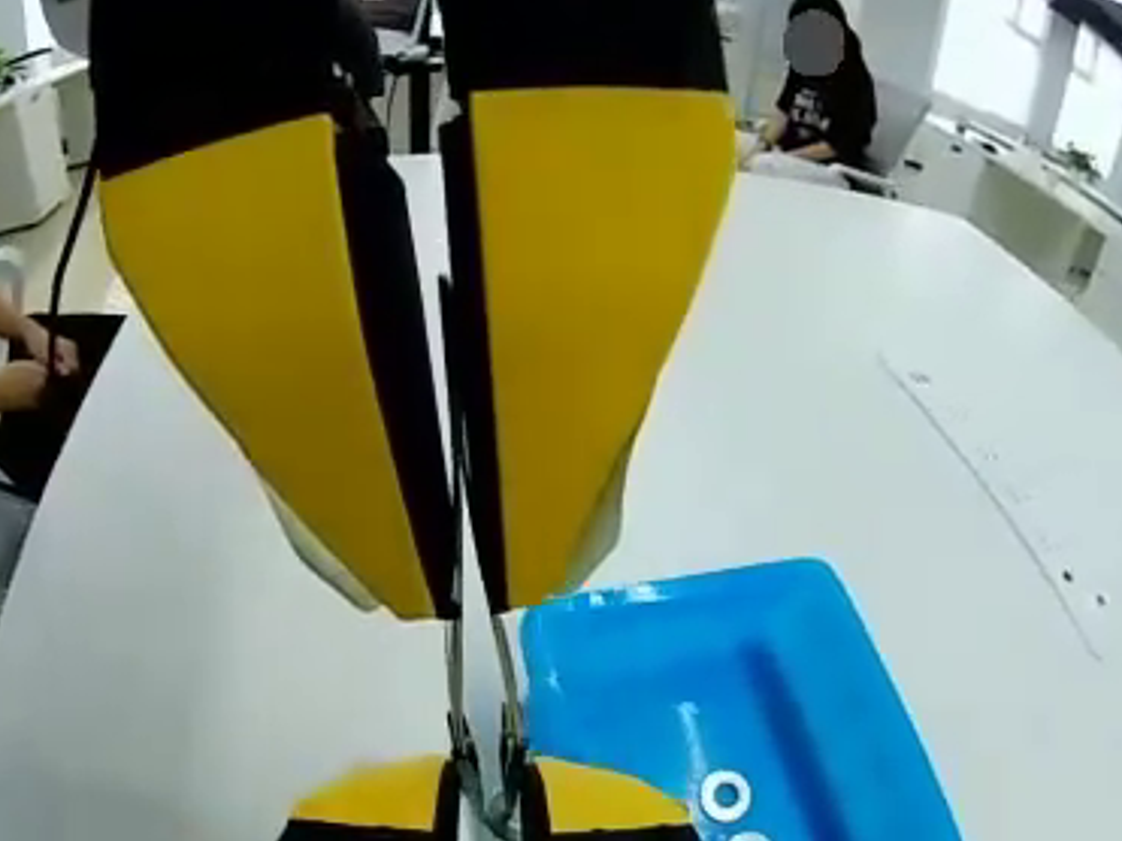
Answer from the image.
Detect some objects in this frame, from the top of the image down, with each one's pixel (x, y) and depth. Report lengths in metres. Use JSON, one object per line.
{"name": "white office desk", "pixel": [71, 80], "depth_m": 2.675}
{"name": "gray mesh chair", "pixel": [899, 110], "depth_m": 1.640}

